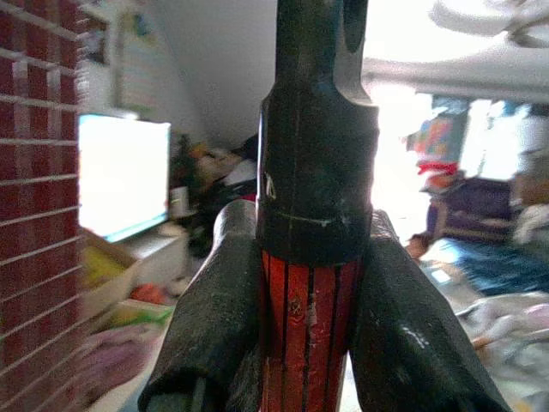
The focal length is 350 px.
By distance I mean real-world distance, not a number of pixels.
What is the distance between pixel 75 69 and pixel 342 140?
53.6 centimetres

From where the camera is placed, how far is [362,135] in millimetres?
62

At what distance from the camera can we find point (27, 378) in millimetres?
484

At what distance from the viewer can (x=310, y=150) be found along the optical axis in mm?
61

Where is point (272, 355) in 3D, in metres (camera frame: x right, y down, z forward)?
(-0.001, 0.032, 0.075)

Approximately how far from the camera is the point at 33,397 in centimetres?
50.1

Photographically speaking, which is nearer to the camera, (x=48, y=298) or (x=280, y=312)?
(x=280, y=312)

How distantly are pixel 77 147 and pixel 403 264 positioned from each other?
54.5 centimetres

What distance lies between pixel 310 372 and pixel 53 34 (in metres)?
0.525

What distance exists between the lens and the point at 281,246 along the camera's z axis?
0.217 ft

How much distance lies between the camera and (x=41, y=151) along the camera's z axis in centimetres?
44.7

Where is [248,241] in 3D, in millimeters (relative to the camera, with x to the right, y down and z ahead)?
(-5, 7, 71)

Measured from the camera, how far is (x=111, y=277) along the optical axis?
1069 millimetres

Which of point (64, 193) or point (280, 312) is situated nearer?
point (280, 312)

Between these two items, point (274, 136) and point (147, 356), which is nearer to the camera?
point (274, 136)

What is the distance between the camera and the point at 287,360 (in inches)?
2.92

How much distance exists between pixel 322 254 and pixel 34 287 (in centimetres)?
53.3

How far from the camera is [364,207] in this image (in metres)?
0.066

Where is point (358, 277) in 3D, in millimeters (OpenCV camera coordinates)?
(16, 14, 69)

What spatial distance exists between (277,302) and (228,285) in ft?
0.046

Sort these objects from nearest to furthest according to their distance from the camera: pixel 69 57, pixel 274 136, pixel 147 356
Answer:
pixel 274 136
pixel 69 57
pixel 147 356

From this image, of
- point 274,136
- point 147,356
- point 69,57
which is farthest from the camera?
point 147,356

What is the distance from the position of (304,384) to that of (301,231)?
3.6 centimetres
